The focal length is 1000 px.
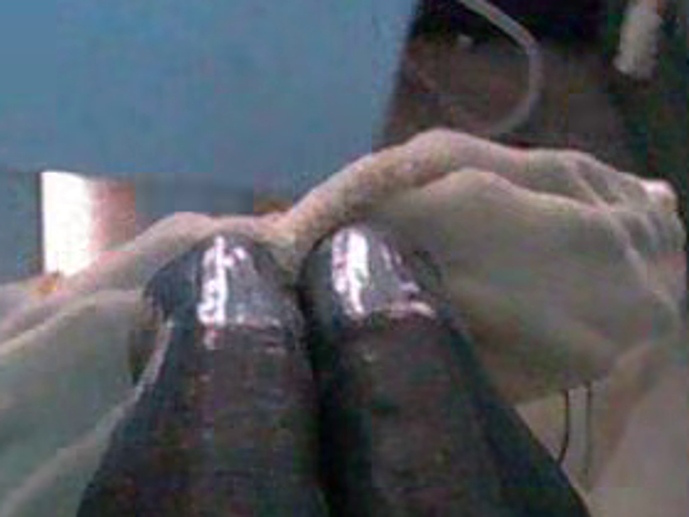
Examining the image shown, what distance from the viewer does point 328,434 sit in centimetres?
7.0

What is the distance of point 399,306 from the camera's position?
0.258ft

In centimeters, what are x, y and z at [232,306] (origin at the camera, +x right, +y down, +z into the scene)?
(-0.9, 0.4, 7.7)

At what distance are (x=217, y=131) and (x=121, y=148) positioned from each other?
0.136 feet

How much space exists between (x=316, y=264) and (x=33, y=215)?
355 millimetres

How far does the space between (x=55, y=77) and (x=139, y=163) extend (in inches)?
1.91

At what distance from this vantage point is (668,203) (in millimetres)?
138

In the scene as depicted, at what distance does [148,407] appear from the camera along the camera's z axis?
0.222 ft

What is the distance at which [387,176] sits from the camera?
0.369 feet

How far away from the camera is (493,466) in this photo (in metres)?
0.065

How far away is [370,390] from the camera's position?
7.0 centimetres

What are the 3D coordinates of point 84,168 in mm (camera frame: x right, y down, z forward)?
(-108, -37, 406)

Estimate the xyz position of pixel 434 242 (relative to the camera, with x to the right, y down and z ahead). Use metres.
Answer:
(0.010, -0.002, 0.113)

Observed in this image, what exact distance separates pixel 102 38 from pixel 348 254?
31.9 centimetres

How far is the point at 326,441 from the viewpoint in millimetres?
69

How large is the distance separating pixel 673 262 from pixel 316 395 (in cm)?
7.3

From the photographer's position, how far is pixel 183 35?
1.246 feet
